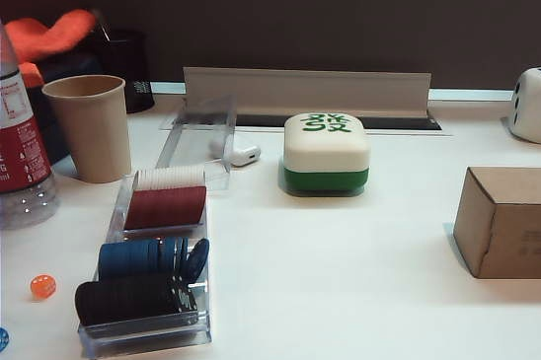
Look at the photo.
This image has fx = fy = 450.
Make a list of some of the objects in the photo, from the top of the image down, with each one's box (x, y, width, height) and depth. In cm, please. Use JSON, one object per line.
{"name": "plastic bottle", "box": [0, 22, 59, 207], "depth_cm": 38.4}
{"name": "brown paper cup", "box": [42, 75, 89, 108], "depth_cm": 42.5}
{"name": "white earbud", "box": [230, 146, 31, 21], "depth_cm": 50.3}
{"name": "clear plastic chip tray", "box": [78, 177, 133, 183], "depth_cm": 27.8}
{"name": "red poker chip", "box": [124, 186, 82, 44], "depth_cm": 37.0}
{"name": "orange die", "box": [31, 274, 25, 25], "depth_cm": 31.6}
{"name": "blue die", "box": [0, 327, 10, 25], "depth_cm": 28.2}

